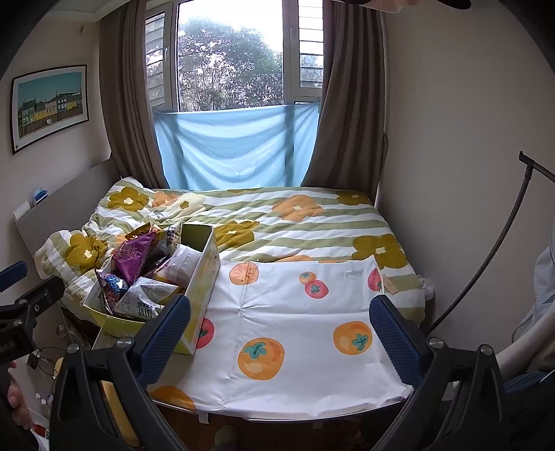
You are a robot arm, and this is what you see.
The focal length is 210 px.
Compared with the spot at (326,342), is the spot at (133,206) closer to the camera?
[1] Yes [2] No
2
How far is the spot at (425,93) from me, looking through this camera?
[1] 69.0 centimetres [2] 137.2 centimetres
1
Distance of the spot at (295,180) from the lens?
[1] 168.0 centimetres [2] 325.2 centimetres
1
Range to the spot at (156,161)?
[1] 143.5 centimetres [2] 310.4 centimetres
1
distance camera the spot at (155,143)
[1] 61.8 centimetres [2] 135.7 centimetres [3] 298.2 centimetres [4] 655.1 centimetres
2
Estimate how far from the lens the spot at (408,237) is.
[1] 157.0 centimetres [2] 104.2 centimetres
2
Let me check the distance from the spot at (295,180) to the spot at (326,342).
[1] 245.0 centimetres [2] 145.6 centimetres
2
